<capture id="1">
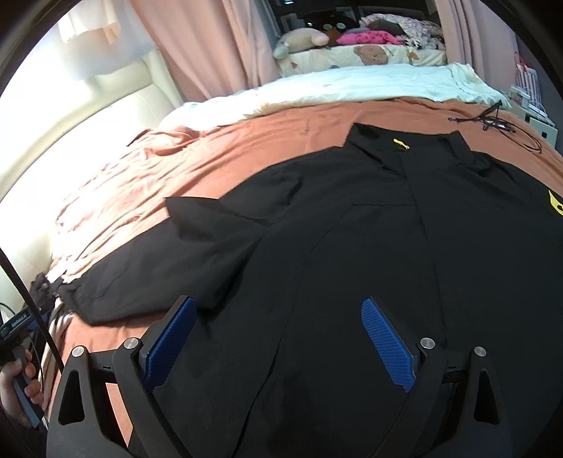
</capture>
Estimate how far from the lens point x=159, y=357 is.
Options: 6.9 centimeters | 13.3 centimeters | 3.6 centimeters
6.9 centimeters
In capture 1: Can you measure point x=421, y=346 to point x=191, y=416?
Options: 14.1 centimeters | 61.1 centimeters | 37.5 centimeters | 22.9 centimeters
22.9 centimeters
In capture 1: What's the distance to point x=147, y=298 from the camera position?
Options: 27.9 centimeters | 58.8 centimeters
27.9 centimeters
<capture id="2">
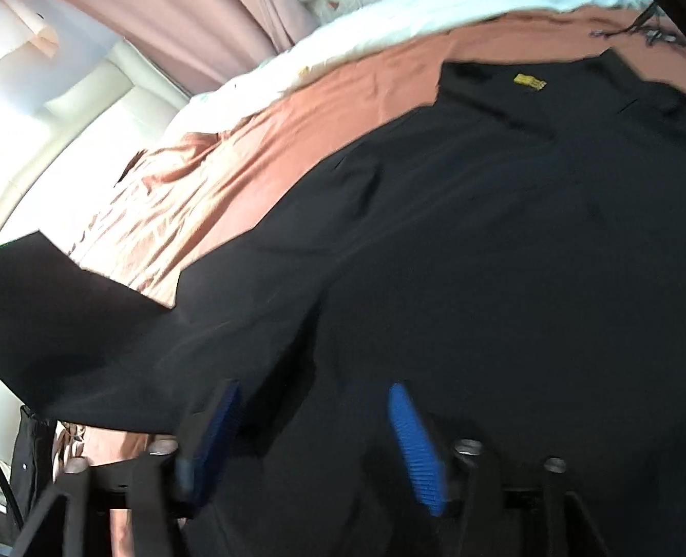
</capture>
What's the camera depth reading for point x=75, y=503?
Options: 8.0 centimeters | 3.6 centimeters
3.6 centimeters
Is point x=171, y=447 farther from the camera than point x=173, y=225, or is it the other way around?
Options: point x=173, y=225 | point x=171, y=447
point x=173, y=225
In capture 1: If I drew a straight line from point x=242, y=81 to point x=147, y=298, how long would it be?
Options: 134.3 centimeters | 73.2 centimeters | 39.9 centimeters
134.3 centimeters
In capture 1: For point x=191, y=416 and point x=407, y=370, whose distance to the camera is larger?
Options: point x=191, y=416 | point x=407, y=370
point x=191, y=416
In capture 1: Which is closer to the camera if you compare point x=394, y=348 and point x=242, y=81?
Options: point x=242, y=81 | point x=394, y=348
point x=394, y=348
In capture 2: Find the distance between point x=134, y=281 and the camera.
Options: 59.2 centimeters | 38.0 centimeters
38.0 centimeters
